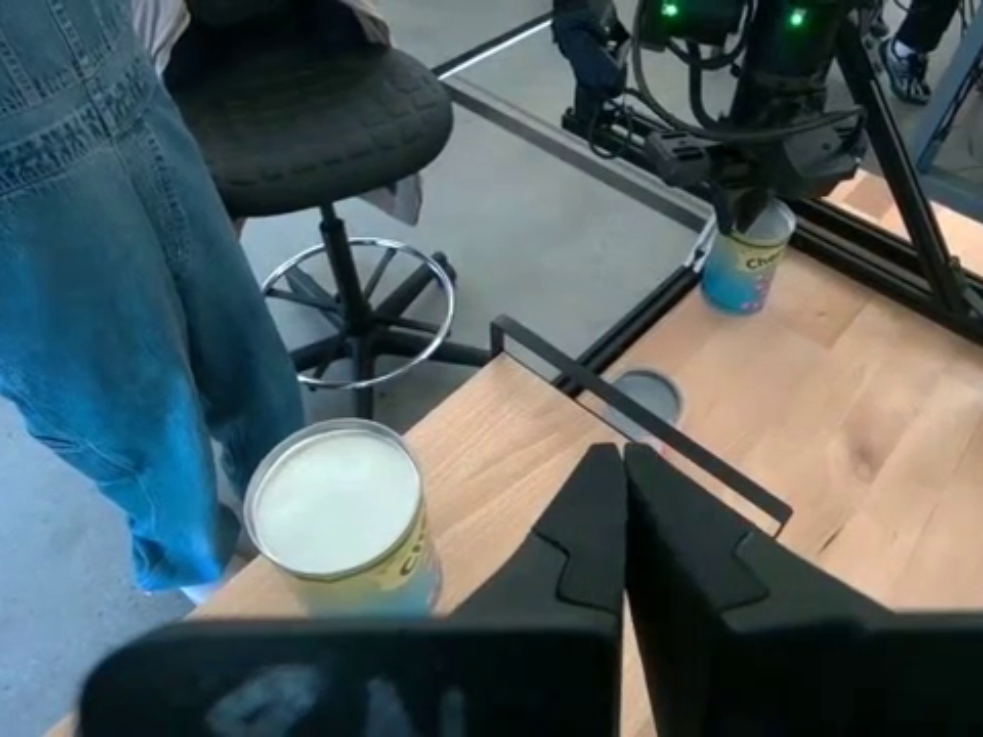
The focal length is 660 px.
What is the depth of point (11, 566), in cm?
126.0
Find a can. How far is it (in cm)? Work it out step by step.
Location: (334, 494)
Endpoints: (255, 542), (424, 508)
Size in pixels = √((424 - 255)² + (542 - 508)²) = 172 px
Physical size ≈ 6.4 cm
Depth = focal length × physical size / size in pixels = 660 × 6.4 / 172 = 24.6 cm
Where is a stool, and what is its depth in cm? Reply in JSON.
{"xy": [316, 123], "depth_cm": 102.1}
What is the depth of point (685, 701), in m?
0.07
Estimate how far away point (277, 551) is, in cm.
24.5
